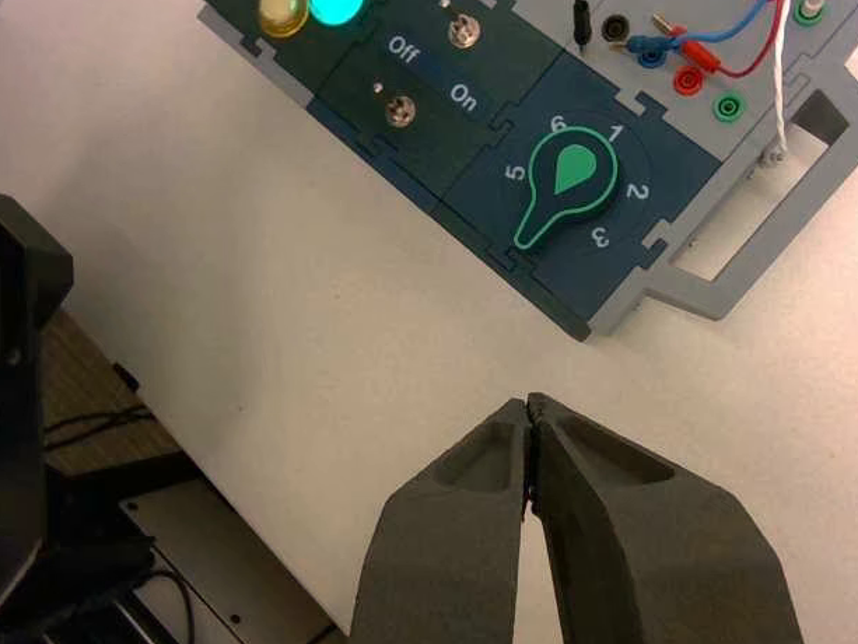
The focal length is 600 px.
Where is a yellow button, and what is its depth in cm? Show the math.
Location: (284, 21)
Endpoints: (259, 9), (308, 9)
Apparent size = 308 - 259 = 49 px
True size ≈ 2.8 cm
Depth = focal length × true size / apparent size = 600 × 2.8 / 49 = 34.3 cm
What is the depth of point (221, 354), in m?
0.436
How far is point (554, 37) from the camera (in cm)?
30.4
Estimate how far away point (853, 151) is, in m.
0.269
